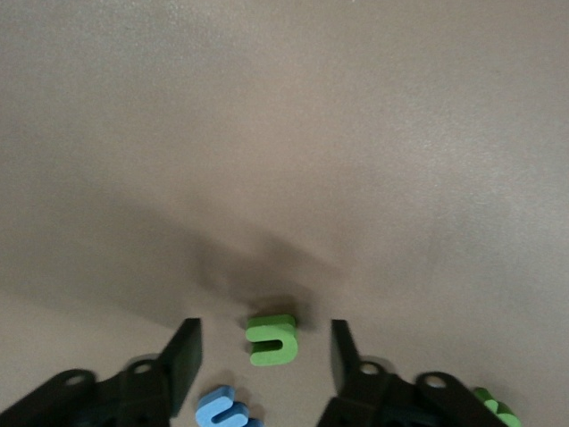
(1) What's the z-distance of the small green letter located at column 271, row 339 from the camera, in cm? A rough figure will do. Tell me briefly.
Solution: Approximately 16 cm.
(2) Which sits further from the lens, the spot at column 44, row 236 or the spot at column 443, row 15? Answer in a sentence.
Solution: I'd go with the spot at column 44, row 236.
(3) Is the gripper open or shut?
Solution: The gripper is open, with a gap between its fingers.
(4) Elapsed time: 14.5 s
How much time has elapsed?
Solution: 14.5 s
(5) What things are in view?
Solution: Green and blue letter-like pieces, black gripper fingers, a plain beige-grey surface
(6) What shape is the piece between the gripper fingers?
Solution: Like a letter S
